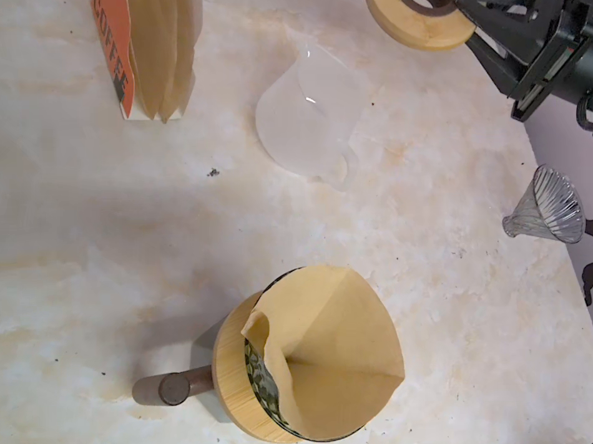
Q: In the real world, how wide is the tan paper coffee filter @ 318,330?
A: Roughly 93 millimeters.
